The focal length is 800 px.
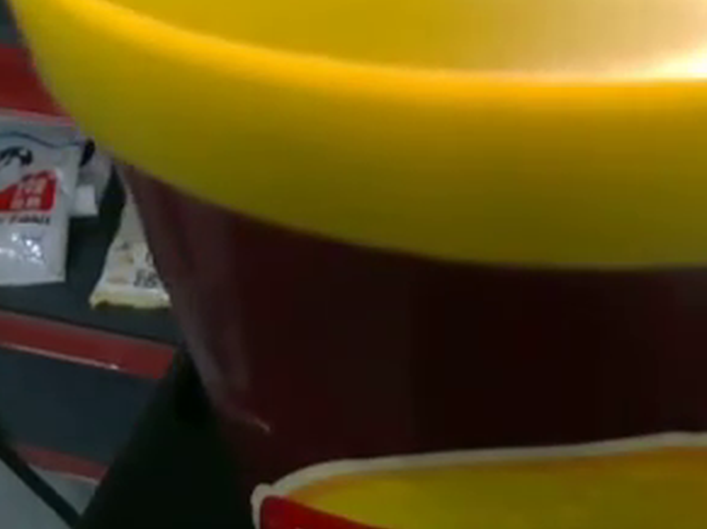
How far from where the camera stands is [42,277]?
814 mm

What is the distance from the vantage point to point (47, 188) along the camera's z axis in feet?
2.718

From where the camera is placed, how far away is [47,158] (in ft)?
2.765

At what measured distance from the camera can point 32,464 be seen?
118.8cm

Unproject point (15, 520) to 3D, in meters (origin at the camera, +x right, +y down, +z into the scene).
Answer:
(-0.477, 0.363, 1.186)

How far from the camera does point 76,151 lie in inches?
33.01

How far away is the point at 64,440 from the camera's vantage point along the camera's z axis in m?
1.165

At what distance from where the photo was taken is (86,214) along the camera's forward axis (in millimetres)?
839

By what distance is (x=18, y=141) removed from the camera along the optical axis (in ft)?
2.804

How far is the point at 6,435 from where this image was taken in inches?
46.55

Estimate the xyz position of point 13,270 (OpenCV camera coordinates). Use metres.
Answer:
(-0.338, 0.005, 0.819)

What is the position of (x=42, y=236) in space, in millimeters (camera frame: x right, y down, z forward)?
(-311, -29, 819)
